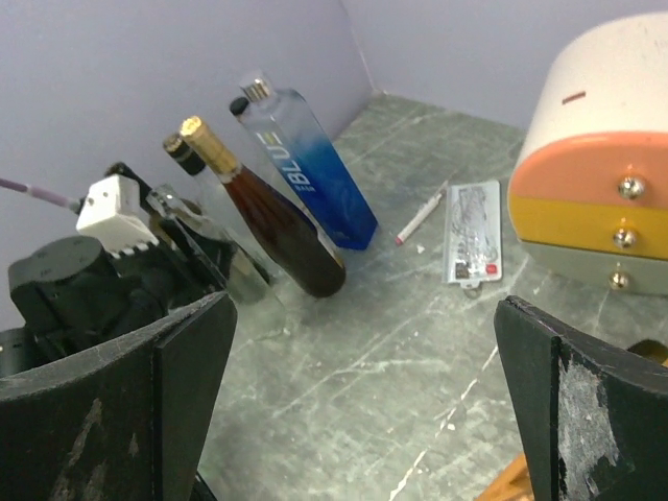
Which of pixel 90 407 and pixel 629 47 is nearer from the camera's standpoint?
pixel 90 407

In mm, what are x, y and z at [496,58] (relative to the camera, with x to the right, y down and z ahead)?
(242, -286, 650)

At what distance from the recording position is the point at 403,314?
2.042 ft

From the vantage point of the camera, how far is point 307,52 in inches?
32.55

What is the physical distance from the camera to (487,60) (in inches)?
26.14

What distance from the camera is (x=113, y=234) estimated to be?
1.489 feet

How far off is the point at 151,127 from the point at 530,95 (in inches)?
22.52

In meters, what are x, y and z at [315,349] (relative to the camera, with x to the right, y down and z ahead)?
(-0.025, 0.141, 0.656)

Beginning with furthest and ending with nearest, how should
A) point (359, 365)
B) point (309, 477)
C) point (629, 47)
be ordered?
point (359, 365) > point (309, 477) > point (629, 47)

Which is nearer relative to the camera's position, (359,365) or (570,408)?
(570,408)

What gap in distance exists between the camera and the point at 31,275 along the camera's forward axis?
1.216 feet

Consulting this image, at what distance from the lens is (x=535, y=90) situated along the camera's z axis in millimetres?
637

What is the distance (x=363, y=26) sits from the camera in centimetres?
82.9

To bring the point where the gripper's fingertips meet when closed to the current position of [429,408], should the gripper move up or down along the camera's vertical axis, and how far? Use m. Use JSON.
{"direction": "down", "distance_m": 0.173}

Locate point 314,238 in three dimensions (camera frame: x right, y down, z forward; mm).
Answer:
(-25, -16, 623)

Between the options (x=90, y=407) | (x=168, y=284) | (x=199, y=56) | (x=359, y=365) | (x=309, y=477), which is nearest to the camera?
(x=90, y=407)

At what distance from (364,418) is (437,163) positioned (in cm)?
42.5

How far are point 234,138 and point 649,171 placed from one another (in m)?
0.640

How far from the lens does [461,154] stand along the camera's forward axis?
0.738 meters

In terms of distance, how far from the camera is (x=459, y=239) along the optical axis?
0.646 m

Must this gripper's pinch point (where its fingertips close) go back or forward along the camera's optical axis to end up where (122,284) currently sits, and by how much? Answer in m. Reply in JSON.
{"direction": "forward", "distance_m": 0.267}

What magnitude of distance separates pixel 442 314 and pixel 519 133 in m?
0.340

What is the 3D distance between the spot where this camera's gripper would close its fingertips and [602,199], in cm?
34.0

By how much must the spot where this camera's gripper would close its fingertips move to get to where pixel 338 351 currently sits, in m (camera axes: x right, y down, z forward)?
(-0.002, 0.123, 0.487)

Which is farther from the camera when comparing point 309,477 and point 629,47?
point 309,477

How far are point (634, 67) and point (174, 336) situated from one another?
0.433m
